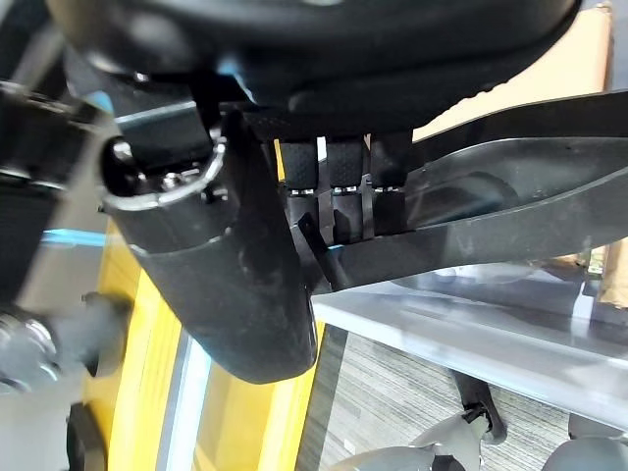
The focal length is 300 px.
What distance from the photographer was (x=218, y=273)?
0.206 ft

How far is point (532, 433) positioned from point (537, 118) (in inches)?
28.32

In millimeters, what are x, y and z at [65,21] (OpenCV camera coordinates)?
(-35, -31, 42)

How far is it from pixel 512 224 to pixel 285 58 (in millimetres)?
88

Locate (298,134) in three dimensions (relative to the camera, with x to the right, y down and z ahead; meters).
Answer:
(-0.004, -0.028, 0.078)

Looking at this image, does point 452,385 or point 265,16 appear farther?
point 452,385

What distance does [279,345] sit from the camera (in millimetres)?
83

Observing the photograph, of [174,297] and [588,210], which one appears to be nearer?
[174,297]

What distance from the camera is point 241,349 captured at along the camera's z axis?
80 millimetres

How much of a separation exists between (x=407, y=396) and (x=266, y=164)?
867mm

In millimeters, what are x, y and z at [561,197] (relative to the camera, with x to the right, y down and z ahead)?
(77, -13, 92)

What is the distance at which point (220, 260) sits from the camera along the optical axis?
6.1 centimetres

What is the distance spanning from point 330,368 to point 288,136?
3.238 ft

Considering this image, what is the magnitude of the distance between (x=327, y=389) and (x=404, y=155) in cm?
99.1

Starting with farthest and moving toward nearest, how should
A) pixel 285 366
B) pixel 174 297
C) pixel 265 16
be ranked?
pixel 285 366
pixel 174 297
pixel 265 16

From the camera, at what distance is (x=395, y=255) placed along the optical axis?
0.108 metres

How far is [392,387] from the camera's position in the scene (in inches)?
31.83

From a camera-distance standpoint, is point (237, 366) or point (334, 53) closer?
point (334, 53)

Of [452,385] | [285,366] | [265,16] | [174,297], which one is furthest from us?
[452,385]

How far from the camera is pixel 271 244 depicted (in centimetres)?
6.7

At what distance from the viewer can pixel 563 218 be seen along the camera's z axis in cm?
9.4

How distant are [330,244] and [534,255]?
7.0 centimetres

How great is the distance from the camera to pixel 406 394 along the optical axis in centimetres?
78.1
